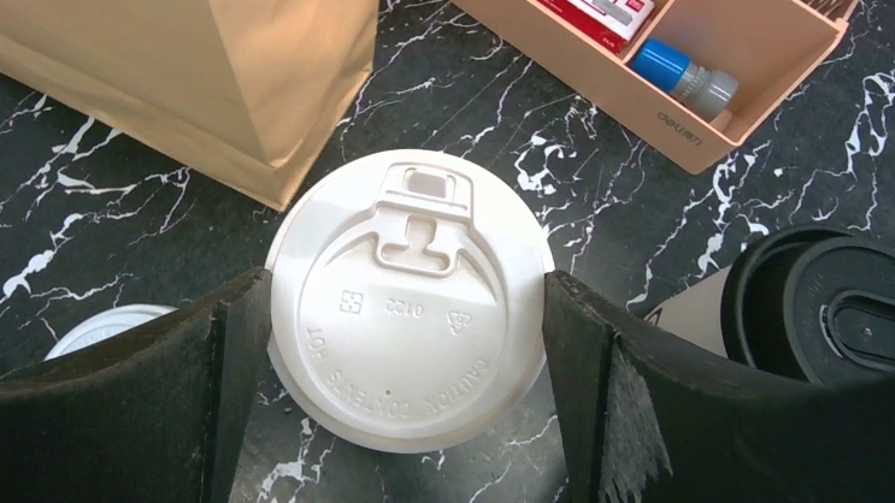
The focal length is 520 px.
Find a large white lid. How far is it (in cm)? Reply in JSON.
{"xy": [408, 261], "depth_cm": 15.0}
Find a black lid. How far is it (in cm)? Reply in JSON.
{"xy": [831, 317], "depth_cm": 18.4}
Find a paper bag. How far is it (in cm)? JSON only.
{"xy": [193, 28], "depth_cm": 16.5}
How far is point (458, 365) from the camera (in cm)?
14.4
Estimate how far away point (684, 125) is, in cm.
31.3
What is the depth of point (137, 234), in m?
0.284
